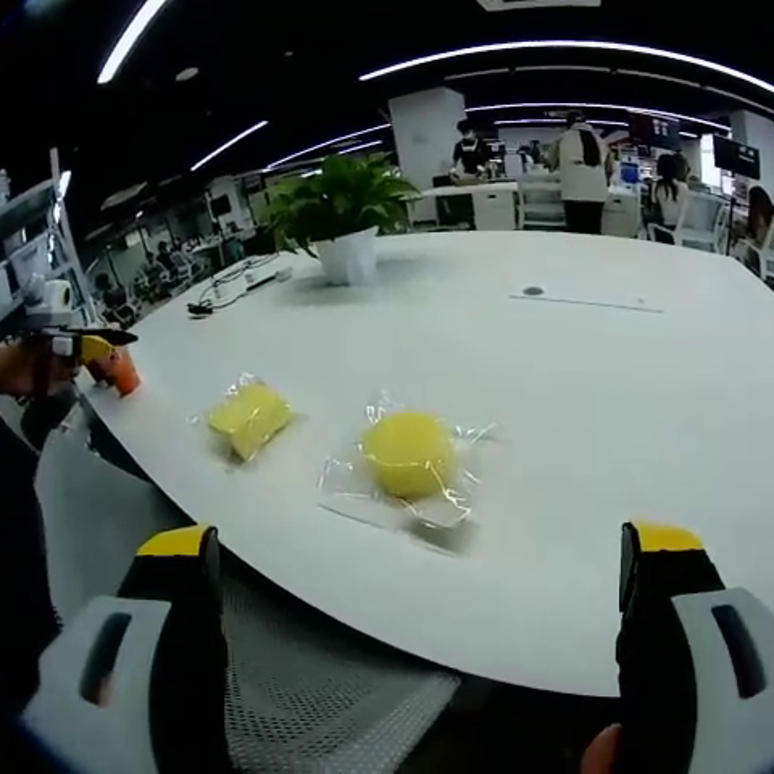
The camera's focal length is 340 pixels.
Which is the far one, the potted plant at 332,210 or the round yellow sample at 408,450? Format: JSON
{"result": "potted plant"}
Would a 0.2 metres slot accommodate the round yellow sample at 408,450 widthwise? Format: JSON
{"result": true}
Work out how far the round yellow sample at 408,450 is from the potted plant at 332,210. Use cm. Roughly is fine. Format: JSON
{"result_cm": 63}
